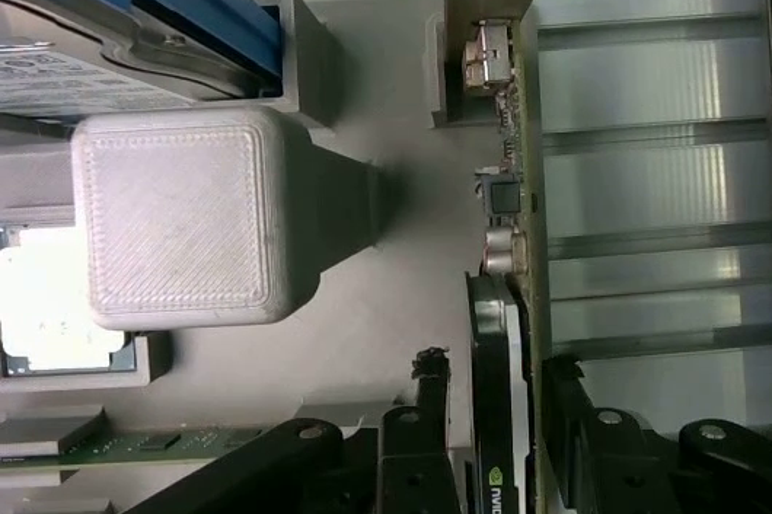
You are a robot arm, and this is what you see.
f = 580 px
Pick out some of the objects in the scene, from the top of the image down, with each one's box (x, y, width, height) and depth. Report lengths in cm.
1. white plastic block: [71, 106, 260, 225]; 7.1 cm
2. green circuit board: [0, 427, 265, 45]; 19.6 cm

